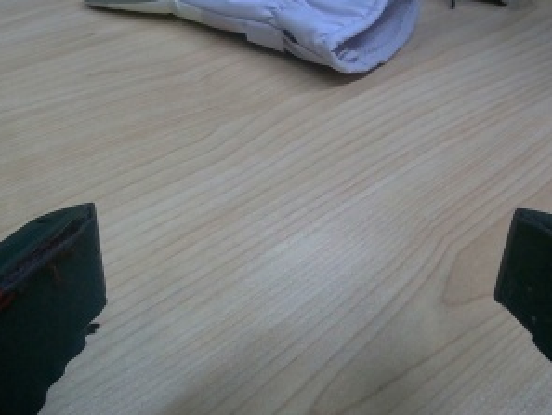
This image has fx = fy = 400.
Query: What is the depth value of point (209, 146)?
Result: 193 millimeters.
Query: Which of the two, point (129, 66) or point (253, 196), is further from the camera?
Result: Point (129, 66).
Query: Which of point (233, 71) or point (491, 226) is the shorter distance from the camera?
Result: Point (491, 226).
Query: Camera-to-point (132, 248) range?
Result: 150 millimeters.
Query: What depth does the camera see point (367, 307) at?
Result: 135 millimeters.
